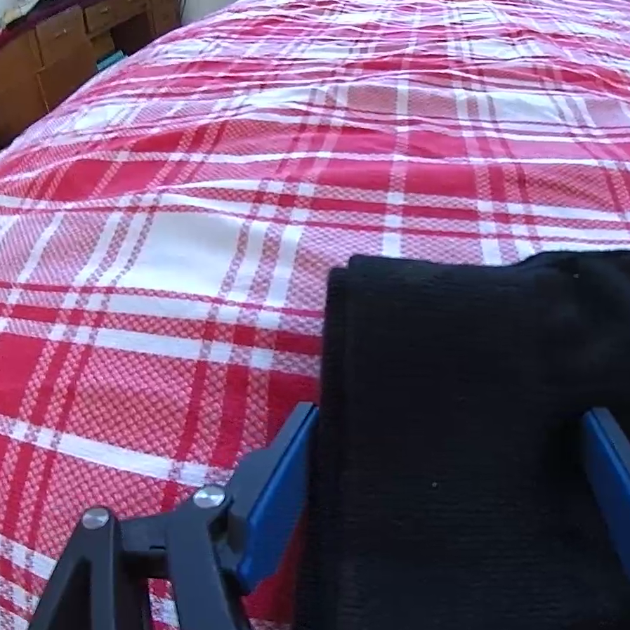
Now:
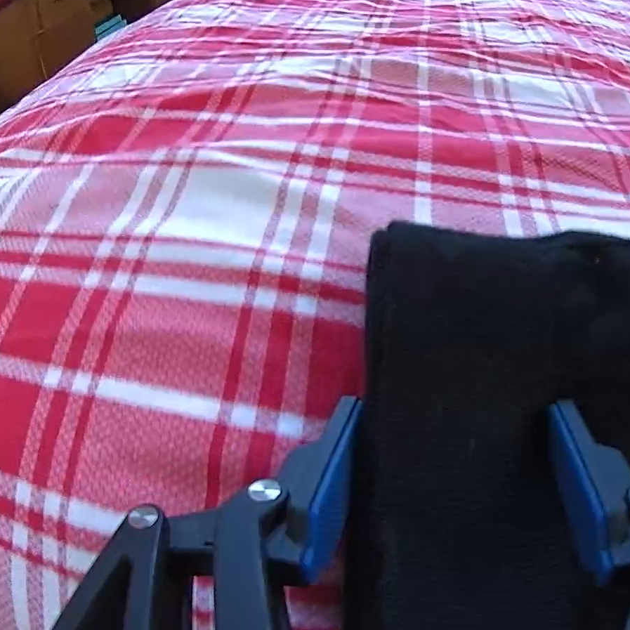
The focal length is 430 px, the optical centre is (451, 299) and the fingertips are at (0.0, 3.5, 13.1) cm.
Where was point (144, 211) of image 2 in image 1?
[109, 260]
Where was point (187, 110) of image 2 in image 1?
[159, 151]
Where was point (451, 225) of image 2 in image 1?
[419, 258]
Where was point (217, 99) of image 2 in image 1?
[189, 138]
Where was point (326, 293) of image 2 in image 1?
[283, 341]
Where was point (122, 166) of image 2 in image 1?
[90, 213]
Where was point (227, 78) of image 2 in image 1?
[203, 115]
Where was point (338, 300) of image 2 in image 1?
[296, 349]
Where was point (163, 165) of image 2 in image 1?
[128, 211]
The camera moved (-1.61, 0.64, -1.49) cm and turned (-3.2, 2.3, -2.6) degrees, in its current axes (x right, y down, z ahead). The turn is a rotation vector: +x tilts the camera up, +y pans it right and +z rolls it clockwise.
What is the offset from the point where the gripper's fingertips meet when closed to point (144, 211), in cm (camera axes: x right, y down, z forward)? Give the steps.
Match in image 1: (109, 260)
Lens distortion: too large to triangulate
Depth by eye: about 13.8 cm
Right of the camera: about -12.4 cm
Down from the camera: about -3.5 cm
From the fingertips = (right, down, depth) - fingertips = (-12.4, -3.5, 13.8) - (0.0, 3.5, 13.1) = (-12.4, -7.0, 0.7) cm
Between the fingers? no
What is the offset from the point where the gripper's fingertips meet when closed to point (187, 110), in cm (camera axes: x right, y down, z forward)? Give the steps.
Match in image 1: (159, 151)
Lens distortion: too large to triangulate
Depth by eye: about 19.2 cm
Right of the camera: about -14.9 cm
Down from the camera: about -10.7 cm
From the fingertips = (right, down, depth) - fingertips = (-14.9, -10.7, 19.2) - (0.0, 3.5, 13.1) = (-14.9, -14.2, 6.1) cm
Between the fingers? no
